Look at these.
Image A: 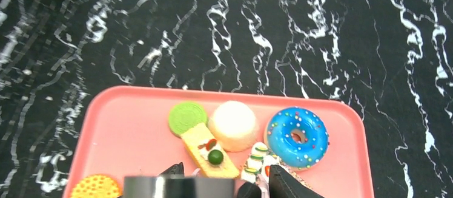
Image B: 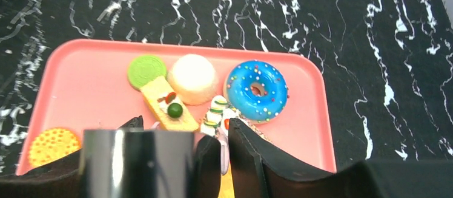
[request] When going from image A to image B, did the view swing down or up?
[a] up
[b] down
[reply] [b]
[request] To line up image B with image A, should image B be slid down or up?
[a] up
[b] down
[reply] [b]
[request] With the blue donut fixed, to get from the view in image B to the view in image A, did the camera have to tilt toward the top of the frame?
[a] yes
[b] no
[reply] [a]
